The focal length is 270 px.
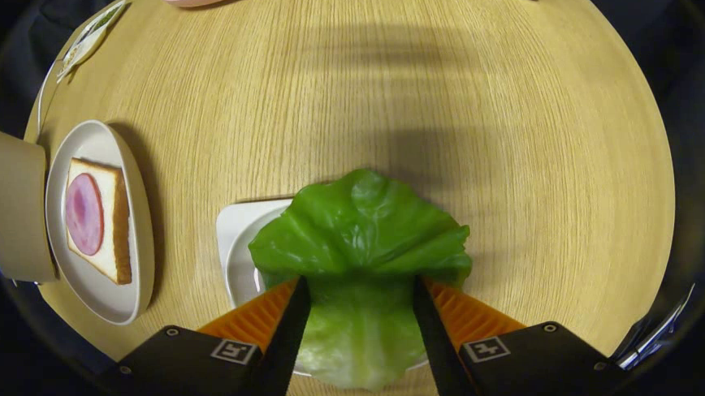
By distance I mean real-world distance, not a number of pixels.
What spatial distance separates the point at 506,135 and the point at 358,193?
11.4 centimetres

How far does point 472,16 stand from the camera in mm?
164

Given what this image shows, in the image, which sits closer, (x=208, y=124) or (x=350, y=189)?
(x=350, y=189)

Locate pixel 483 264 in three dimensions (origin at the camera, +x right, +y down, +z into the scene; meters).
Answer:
(0.083, 0.051, 0.153)

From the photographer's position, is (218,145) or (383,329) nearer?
(383,329)

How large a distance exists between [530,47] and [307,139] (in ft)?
0.711

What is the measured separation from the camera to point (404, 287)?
0.456 feet

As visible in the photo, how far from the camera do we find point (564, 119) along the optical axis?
15.5cm

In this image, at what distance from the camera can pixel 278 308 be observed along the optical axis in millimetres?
112

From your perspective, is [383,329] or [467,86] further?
[467,86]

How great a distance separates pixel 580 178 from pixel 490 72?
0.392ft

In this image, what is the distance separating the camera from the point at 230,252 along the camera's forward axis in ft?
0.490

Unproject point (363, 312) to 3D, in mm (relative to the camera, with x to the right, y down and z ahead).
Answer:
(5, 73, 136)

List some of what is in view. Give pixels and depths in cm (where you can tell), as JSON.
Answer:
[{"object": "desk", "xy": [403, 83], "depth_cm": 16.3}, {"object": "white tray", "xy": [235, 238], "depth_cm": 15.1}, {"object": "white plate", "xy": [99, 294]}, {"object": "leafy greens", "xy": [361, 254], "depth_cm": 13.8}, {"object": "tan box", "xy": [15, 205]}]

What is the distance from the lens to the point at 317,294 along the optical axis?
14.2 cm

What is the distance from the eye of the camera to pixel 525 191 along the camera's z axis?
0.505 ft

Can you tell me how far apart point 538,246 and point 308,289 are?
0.155 metres

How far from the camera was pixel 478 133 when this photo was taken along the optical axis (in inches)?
6.23
